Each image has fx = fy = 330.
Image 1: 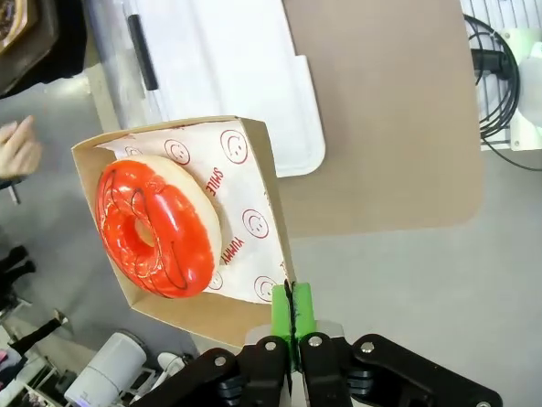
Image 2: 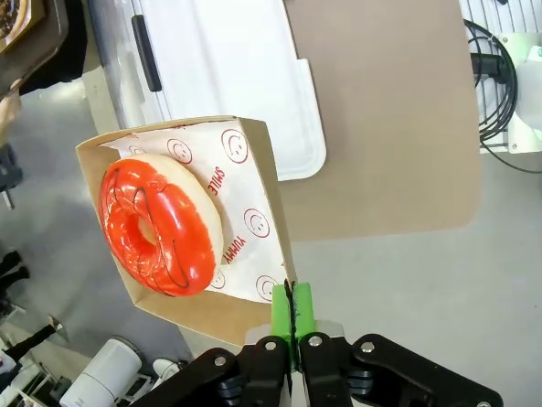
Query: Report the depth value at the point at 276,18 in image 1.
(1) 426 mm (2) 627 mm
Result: 1
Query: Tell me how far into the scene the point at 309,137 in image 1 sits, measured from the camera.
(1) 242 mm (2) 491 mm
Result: 2
